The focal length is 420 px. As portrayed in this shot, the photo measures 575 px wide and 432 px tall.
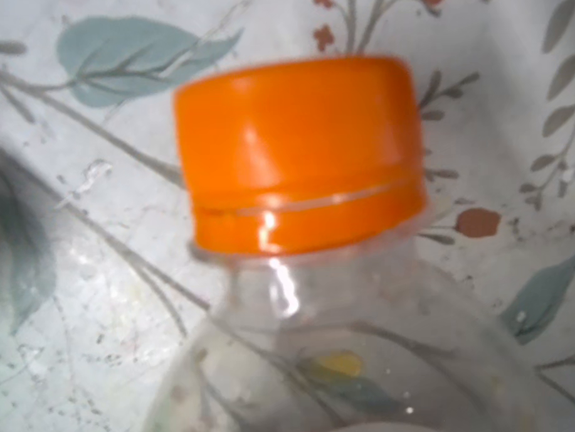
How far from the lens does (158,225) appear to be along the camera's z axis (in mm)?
93

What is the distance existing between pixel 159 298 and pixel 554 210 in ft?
0.29

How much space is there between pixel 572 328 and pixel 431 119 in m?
0.06

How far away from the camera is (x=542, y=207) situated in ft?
0.28

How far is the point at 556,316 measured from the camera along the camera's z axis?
8.8 centimetres

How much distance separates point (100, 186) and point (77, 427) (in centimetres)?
5.3

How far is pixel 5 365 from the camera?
4.05 inches

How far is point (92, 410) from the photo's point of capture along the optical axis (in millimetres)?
104

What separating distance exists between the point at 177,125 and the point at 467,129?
57 mm

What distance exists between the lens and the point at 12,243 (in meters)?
0.10

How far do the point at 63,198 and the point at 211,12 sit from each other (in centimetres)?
4.5

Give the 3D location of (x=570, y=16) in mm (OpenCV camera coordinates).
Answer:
(56, -37, 76)

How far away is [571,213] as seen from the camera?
83 millimetres

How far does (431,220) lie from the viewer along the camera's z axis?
87 mm

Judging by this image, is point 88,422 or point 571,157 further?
point 88,422

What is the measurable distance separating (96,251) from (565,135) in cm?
10.0

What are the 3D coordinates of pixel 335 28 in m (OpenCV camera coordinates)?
(0.010, -0.033, 0.082)

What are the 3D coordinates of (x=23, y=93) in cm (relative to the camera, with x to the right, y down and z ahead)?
(-4.7, -2.1, 9.0)

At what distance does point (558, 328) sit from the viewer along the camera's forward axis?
8.9cm
